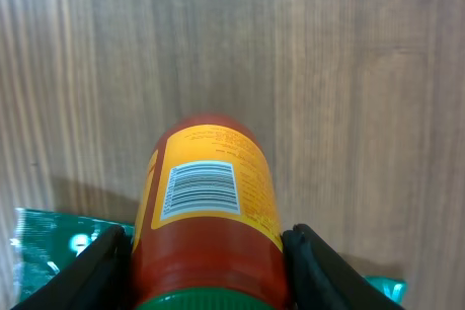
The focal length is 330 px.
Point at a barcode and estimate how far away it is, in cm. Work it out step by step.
Location: (202, 187)
Opposite edges: (166, 191), (235, 185)
Apparent size = sqrt((235 - 166)^2 + (191 - 185)^2) = 69 px
Real size: about 1.9 cm
Distance = focal length * real size / apparent size = 330 * 1.9 / 69 = 9.1 cm
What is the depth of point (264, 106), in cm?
23.3
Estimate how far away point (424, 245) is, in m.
0.26
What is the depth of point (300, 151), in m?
0.24
